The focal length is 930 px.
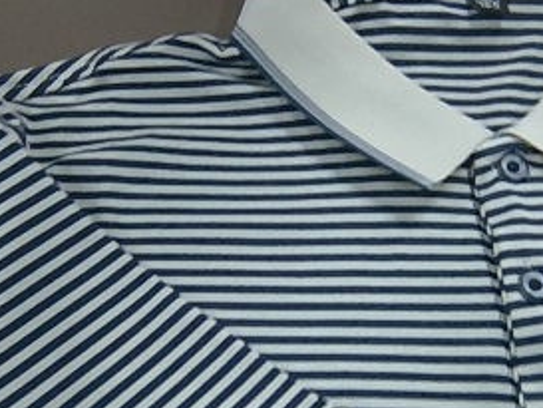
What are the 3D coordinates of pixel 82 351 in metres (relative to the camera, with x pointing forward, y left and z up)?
(0.306, 0.063, -0.049)

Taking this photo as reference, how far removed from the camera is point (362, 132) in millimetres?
348

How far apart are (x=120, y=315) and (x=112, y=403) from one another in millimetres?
31

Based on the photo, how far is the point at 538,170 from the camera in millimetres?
349

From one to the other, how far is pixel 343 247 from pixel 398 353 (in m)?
0.044

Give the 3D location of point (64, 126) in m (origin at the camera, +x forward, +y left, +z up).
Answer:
(0.348, 0.077, 0.029)

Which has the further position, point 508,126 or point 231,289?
point 508,126

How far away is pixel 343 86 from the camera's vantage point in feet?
1.170

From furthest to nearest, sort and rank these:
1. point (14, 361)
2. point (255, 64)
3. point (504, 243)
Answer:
point (255, 64)
point (504, 243)
point (14, 361)

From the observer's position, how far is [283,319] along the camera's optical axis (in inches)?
12.50

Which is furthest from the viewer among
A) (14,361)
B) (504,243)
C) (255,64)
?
(255,64)

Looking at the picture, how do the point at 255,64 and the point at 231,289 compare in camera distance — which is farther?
the point at 255,64

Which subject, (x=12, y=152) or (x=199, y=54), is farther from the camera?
(x=199, y=54)

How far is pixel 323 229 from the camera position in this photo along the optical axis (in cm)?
33.6

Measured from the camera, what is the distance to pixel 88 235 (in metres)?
0.326

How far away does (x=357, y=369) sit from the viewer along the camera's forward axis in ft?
1.019

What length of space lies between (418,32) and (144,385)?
178mm

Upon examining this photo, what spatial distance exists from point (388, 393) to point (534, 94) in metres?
0.139

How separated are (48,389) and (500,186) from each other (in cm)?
17.6

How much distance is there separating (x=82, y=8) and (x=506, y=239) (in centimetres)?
19.1

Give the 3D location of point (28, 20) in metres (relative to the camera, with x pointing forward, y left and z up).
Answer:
(0.377, 0.097, 0.073)

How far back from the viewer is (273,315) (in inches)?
12.51

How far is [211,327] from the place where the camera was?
31.3 cm
